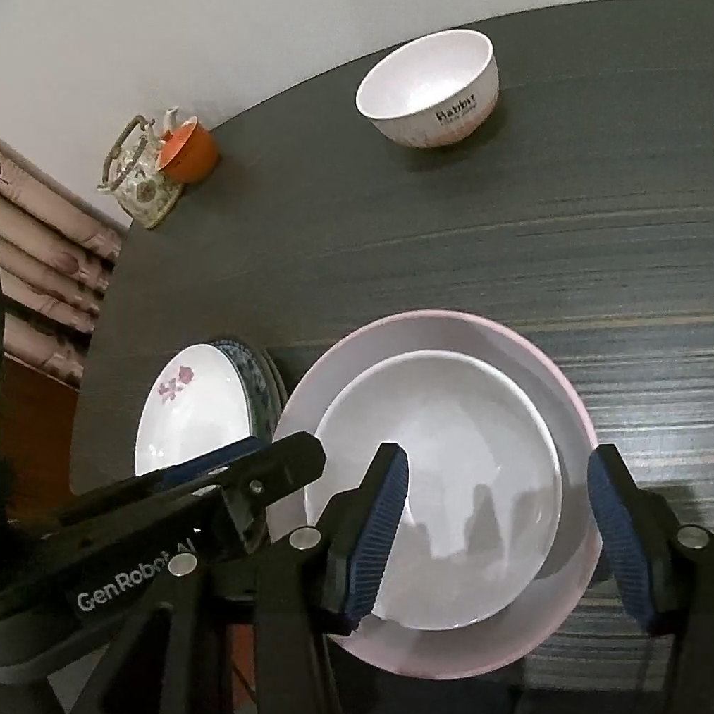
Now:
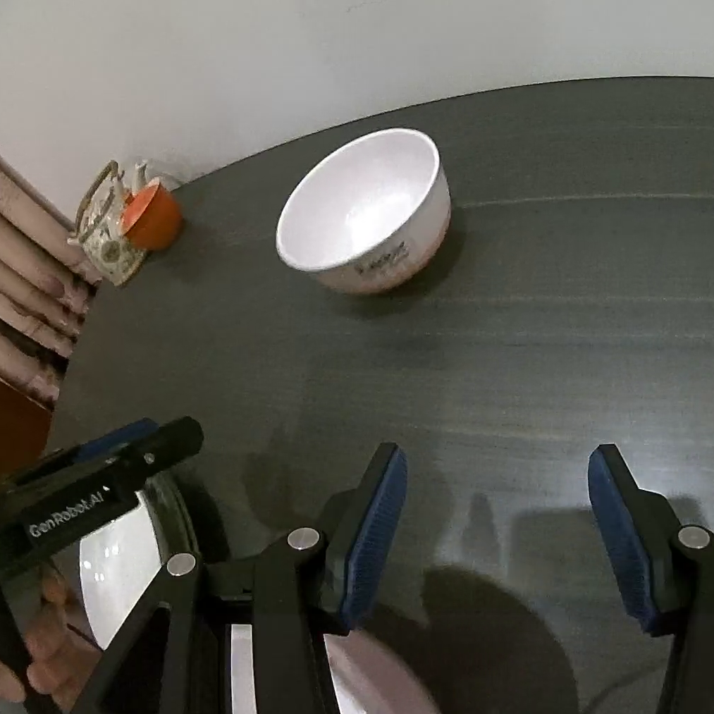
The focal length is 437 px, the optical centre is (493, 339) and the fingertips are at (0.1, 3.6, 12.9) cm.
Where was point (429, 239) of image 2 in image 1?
[487, 100]
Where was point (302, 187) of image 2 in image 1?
[373, 73]
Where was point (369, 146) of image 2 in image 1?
[428, 42]
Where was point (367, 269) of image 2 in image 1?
[445, 115]
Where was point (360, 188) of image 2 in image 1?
[427, 68]
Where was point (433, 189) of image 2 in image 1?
[490, 63]
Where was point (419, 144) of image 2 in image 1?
[473, 37]
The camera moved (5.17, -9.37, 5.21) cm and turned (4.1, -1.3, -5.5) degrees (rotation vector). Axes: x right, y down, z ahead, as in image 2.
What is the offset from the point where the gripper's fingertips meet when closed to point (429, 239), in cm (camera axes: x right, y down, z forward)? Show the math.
Match in image 1: (487, 100)
Lens distortion: too large to triangulate
Depth ≈ 21.8 cm
Right of the camera ≈ -3.3 cm
Down from the camera ≈ -5.1 cm
Offset = (right, down, depth) − fingertips = (-3.3, -5.1, 21.8) − (0.1, 3.6, 12.9) = (-3.4, -8.7, 8.9) cm
Is that point where the fingertips would close? no
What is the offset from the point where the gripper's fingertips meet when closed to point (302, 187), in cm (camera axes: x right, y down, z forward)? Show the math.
Match in image 1: (373, 73)
Lens distortion: significant, but it mostly cancels in the depth
Without the rotation = (373, 73) rotated by (-4.1, 1.3, 5.5) degrees = (412, 106)
Disparity in x = 412 − 302 = 110 px
Pixels from centre = 412 − 493 = -81 px
Depth = (focal length × move right − pixels from centre × move ahead) ÷ disparity = (437 × 5.17 − (-81) × 5.21) ÷ 110 = (2259.29 − (-422.01)) ÷ 110 = 2681.3 ÷ 110 = 24.4 cm
Right of the camera ≈ -12.0 cm
Down from the camera ≈ -9.5 cm
Offset = (right, down, depth) − fingertips = (-12.0, -9.5, 24.4) − (0.1, 3.6, 12.9) = (-12.1, -13.1, 11.5) cm
Is that point where the fingertips would close? no
